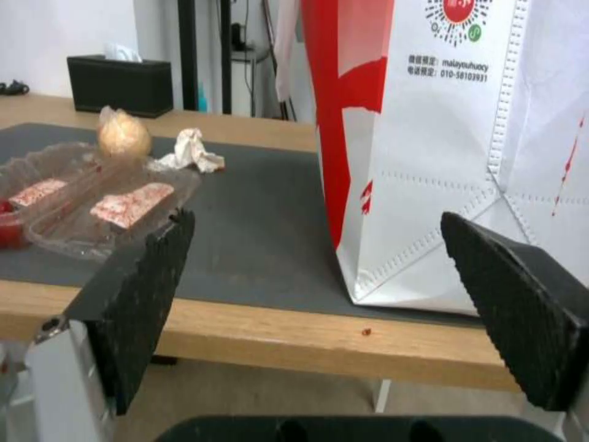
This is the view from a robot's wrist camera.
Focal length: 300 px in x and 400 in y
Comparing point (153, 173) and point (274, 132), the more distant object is point (274, 132).
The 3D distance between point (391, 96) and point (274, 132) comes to 523 millimetres.
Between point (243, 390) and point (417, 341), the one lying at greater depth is point (243, 390).
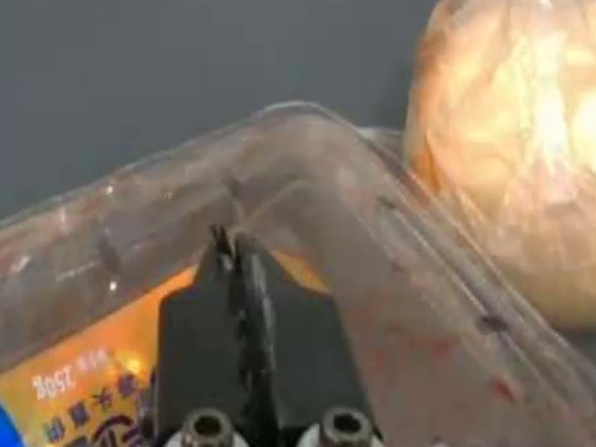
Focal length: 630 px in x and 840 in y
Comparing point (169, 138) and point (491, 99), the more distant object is point (169, 138).
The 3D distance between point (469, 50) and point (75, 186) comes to 115 millimetres.
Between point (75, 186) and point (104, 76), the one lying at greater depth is point (104, 76).
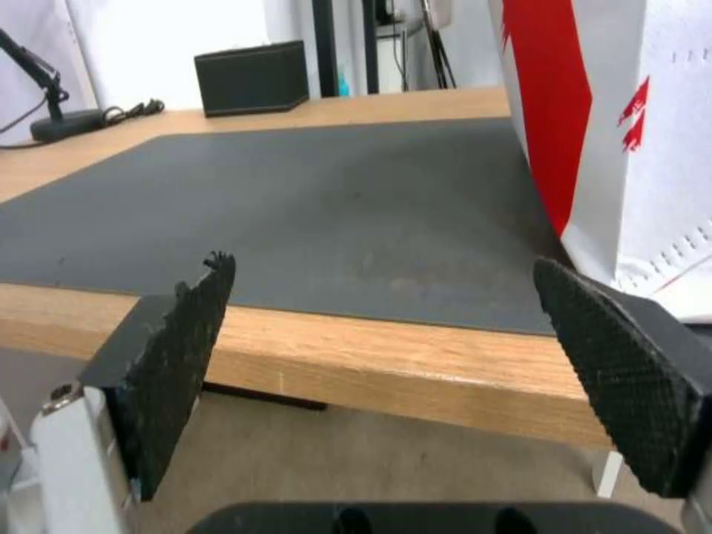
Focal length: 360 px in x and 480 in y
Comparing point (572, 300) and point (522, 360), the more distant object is point (522, 360).
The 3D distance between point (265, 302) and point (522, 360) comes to 167 millimetres.
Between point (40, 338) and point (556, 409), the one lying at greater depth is point (40, 338).
